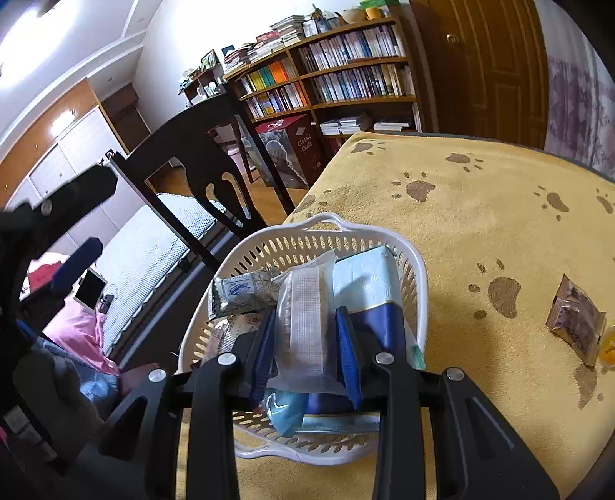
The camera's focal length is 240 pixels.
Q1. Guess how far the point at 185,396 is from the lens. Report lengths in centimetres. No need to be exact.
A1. 6

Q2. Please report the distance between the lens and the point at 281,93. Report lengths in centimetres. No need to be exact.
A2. 162

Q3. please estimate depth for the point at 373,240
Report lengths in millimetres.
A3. 174

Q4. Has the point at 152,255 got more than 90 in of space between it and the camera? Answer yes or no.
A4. no

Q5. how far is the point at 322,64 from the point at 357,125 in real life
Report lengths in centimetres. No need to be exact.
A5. 52

